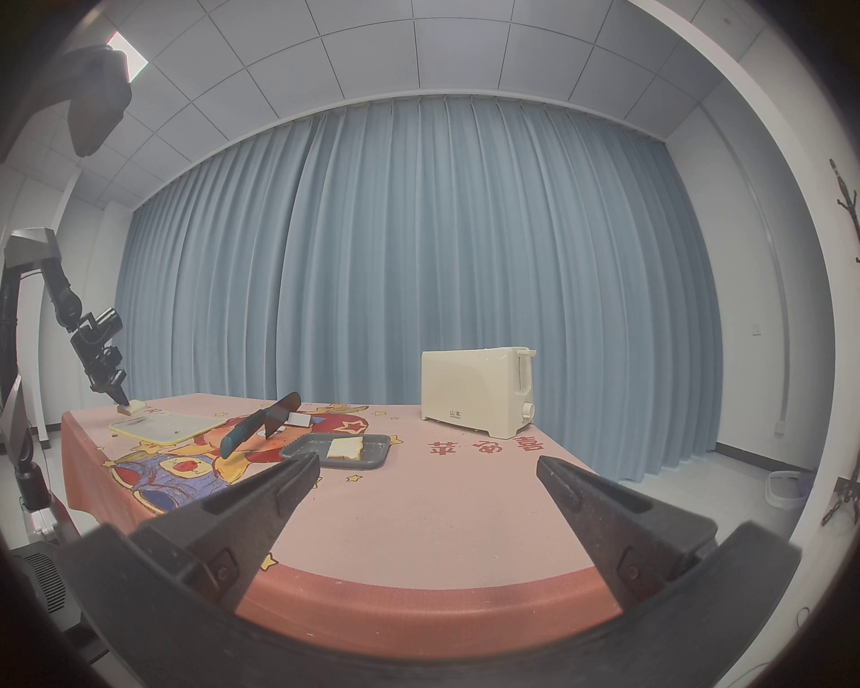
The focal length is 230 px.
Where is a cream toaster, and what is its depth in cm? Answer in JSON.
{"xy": [470, 388], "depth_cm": 43.0}
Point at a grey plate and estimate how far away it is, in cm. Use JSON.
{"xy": [318, 443], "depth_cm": 36.2}
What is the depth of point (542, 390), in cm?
116.4
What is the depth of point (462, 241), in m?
1.206
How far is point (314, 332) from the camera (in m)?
1.223
